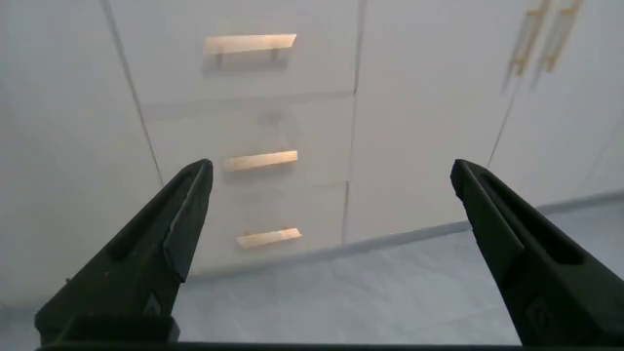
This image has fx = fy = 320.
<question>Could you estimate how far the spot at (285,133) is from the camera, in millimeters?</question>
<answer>639 millimeters</answer>
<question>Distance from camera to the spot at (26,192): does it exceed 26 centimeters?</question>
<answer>Yes</answer>
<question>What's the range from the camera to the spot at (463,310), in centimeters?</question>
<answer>78.3 centimeters</answer>
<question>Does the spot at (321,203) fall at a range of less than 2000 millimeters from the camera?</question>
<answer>Yes</answer>
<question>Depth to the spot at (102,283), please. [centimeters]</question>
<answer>7.0 centimeters</answer>
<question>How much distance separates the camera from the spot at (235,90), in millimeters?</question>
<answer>565 millimeters</answer>
